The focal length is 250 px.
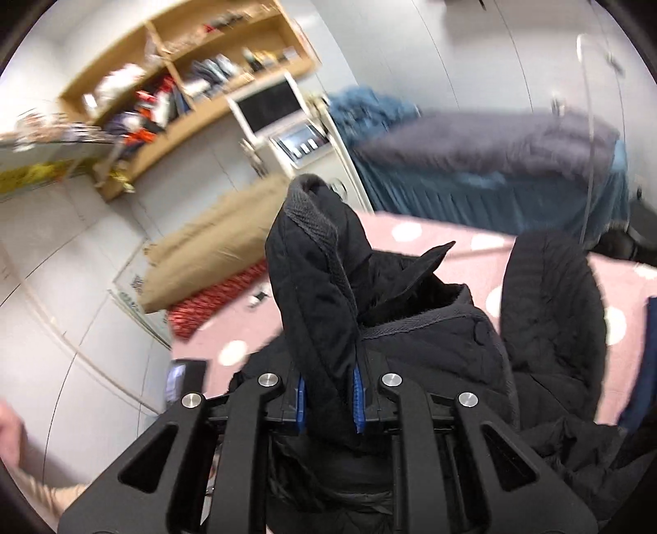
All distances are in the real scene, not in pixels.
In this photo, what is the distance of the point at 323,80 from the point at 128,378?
8.410ft

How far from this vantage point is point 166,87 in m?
0.888

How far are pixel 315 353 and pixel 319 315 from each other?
1.4cm

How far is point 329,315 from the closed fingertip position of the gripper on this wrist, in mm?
43

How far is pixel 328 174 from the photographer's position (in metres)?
1.149

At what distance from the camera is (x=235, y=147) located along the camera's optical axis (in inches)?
53.35

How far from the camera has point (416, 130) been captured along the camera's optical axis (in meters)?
1.220

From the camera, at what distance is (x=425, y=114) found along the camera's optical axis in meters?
1.470

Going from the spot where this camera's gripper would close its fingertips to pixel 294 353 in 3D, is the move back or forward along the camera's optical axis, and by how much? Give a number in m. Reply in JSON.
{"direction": "back", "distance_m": 0.042}

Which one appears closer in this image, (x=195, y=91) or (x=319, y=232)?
(x=319, y=232)

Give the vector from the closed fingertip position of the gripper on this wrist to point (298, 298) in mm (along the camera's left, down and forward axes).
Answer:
(10, -25, -40)

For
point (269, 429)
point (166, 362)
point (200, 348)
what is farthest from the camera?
point (166, 362)

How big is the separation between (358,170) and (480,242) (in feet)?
4.043

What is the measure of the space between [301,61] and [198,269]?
1274 mm

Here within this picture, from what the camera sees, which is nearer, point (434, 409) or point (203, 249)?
point (434, 409)

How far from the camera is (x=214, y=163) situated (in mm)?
1352

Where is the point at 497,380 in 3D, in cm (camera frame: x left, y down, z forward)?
(-13.6, 8.9, 14.5)

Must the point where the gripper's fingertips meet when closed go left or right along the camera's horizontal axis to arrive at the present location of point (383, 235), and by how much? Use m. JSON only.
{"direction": "right", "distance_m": 0.148}

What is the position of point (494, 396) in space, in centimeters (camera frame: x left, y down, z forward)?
(-13.0, 9.7, 13.6)

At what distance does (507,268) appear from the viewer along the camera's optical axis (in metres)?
0.337

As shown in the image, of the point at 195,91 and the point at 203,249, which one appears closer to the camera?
the point at 203,249

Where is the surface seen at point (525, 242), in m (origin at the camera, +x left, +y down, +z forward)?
(-0.377, -0.045, 0.349)

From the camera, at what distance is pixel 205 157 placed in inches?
51.77

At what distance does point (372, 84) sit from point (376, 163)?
3.796 feet

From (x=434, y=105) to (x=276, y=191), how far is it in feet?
5.017

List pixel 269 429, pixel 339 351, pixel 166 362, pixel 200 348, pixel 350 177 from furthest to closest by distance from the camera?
pixel 350 177, pixel 166 362, pixel 200 348, pixel 339 351, pixel 269 429

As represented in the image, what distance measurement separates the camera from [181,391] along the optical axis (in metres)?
0.204
